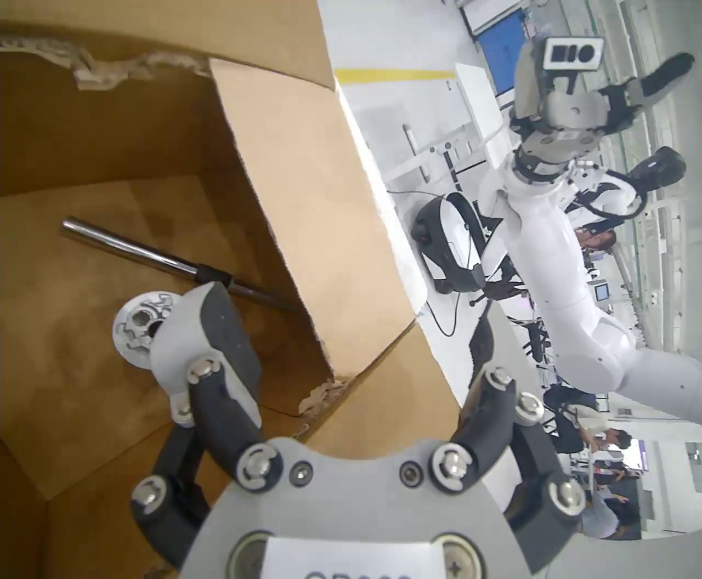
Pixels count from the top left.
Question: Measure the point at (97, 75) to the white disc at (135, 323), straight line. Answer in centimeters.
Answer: 16.4 cm

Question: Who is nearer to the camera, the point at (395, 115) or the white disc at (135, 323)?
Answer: the white disc at (135, 323)

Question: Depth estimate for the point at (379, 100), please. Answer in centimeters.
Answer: 187.6 cm

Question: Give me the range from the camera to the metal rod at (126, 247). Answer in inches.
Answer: 8.6 in

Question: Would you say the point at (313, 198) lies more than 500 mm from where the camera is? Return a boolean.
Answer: false

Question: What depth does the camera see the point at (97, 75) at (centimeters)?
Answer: 12.1 cm

